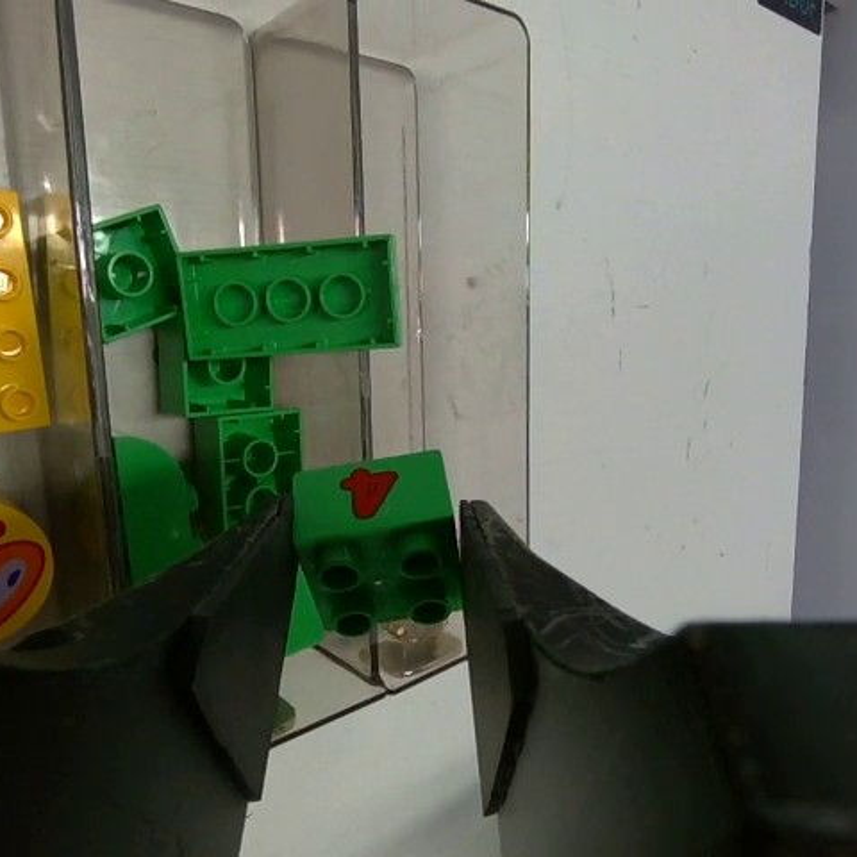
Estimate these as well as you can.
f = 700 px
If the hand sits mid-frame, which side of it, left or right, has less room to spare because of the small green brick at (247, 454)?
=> left
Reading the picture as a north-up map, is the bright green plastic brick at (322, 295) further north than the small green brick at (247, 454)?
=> yes
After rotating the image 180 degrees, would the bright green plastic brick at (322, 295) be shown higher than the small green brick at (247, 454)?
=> no
